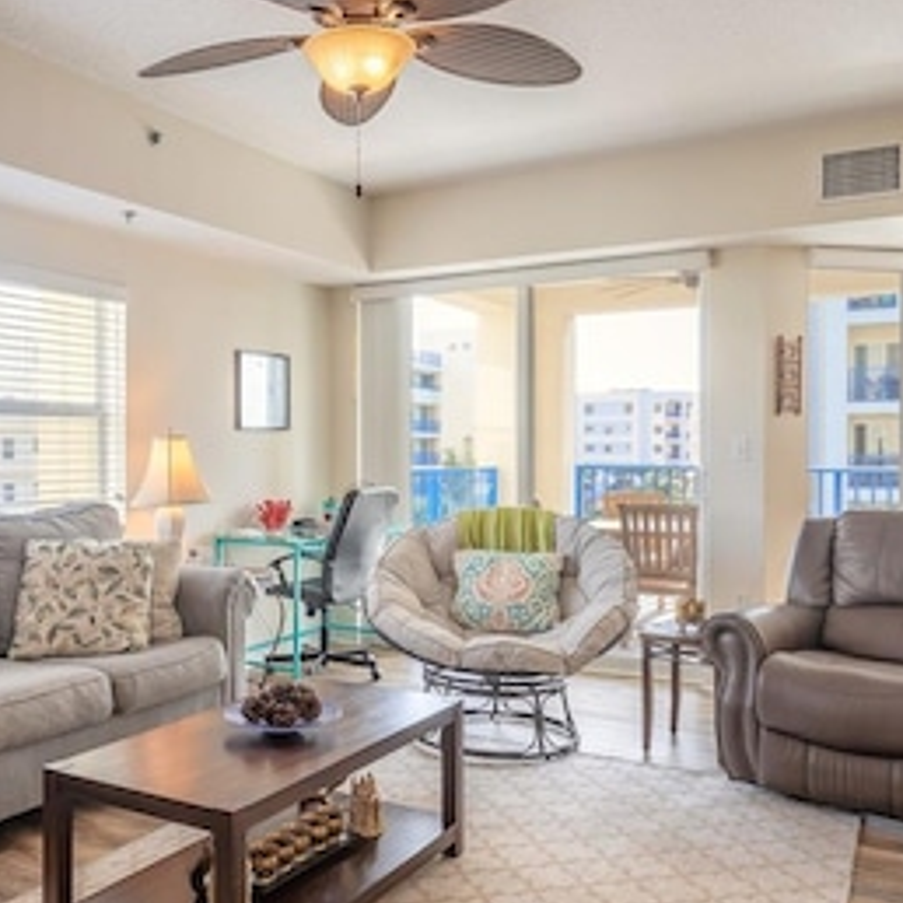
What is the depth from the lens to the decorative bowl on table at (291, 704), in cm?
269.2
